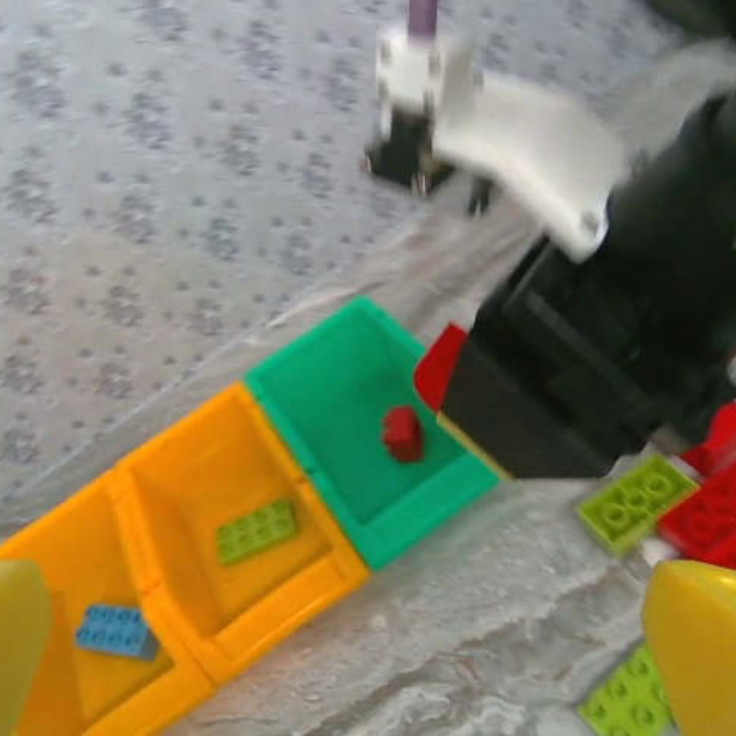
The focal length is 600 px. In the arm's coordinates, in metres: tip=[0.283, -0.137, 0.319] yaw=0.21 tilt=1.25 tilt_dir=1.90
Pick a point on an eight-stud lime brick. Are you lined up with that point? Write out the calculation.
Eight-stud lime brick: pixel (627, 706)
Going straight down, the gripper lands: below the image
Gap right in the image ≈ 0.049 m
Gap up in the image ≈ 0.054 m
Image right, in the arm's axes = (cos(yaw), sin(yaw)) = (cos(0.21), sin(0.21)) = (0.978, 0.208)
Image up, in the arm's axes = (-sin(yaw), cos(yaw)) = (-0.208, 0.978)
Move = gap right · image right + gap up · image up = 0.049 · (0.978, 0.208) + 0.054 · (-0.208, 0.978) = (0.037, 0.063) m
Target = tip + move = (0.283, -0.137) + (0.037, 0.063) = (0.320, -0.074) m
Length of the move = √(0.037² + 0.063²) = 0.073 m
Lined up (within 0.02 m)? 0.073 ≥ 0.02, so no
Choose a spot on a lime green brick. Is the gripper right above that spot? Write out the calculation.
Lime green brick: pixel (621, 512)
Going straight down, the gripper lands: below the image
Gap right in the image ≈ 0.078 m
Gap up in the image ≈ 0.155 m
Image right, in the arm's axes = (cos(yaw), sin(yaw)) = (cos(0.21), sin(0.21)) = (0.978, 0.208)
Image up, in the arm's axes = (-sin(yaw), cos(yaw)) = (-0.208, 0.978)
Move = gap right · image right + gap up · image up = 0.078 · (0.978, 0.208) + 0.155 · (-0.208, 0.978) = (0.044, 0.168) m
Target = tip + move = (0.283, -0.137) + (0.044, 0.168) = (0.327, 0.031) m
Length of the move = √(0.044² + 0.168²) = 0.174 m
Lined up (within 0.02 m)? 0.174 ≥ 0.02, so no
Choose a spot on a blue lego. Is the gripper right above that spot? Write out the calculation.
Blue lego: pixel (114, 629)
Going straight down, the gripper lands: below the image
Gap right in the image ≈ -0.283 m
Gap up in the image ≈ 0.132 m
Image right, in the arm's axes = (cos(yaw), sin(yaw)) = (cos(0.21), sin(0.21)) = (0.978, 0.208)
Image up, in the arm's axes = (-sin(yaw), cos(yaw)) = (-0.208, 0.978)
Move = gap right · image right + gap up · image up = -0.283 · (0.978, 0.208) + 0.132 · (-0.208, 0.978) = (-0.304, 0.070) m
Target = tip + move = (0.283, -0.137) + (-0.304, 0.070) = (-0.021, -0.067) m
Length of the move = √((-0.304)² + 0.070²) = 0.312 m
Lined up (within 0.02 m)? 0.312 ≥ 0.02, so no
